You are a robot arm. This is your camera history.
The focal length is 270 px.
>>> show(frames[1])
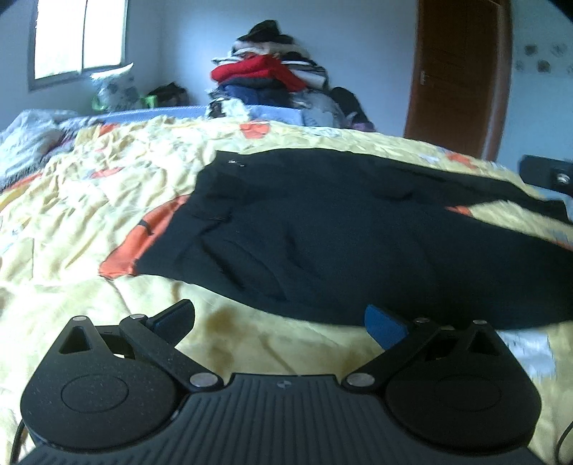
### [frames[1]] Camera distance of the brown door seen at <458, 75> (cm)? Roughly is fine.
175

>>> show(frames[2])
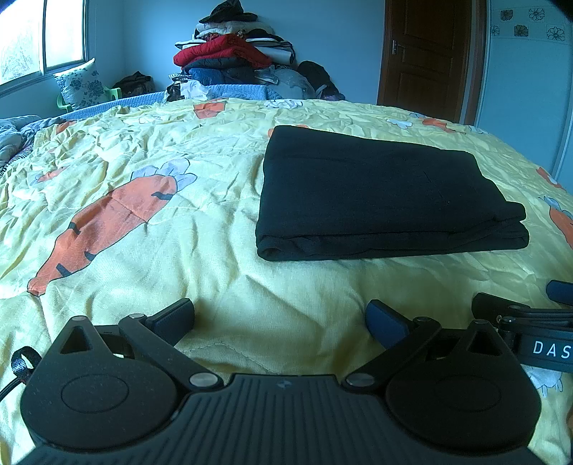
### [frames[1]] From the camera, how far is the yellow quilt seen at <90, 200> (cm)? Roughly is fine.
29

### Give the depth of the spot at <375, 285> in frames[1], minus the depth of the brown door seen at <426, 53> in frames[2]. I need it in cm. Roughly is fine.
-156

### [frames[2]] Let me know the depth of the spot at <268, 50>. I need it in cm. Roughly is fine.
167

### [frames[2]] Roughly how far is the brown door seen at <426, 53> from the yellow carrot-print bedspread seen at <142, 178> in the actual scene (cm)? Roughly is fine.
265

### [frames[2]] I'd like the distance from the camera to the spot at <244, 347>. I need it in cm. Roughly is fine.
13

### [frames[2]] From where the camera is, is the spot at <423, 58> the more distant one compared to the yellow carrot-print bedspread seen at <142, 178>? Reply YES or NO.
YES

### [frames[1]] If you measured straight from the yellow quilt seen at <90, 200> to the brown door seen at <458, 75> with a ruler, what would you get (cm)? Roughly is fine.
284

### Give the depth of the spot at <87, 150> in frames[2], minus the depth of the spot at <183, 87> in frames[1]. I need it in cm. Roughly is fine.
-203

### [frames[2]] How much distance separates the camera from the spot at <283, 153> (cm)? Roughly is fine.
27

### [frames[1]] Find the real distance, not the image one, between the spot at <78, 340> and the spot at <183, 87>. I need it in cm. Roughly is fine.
308

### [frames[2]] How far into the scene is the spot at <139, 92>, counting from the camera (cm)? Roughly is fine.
207

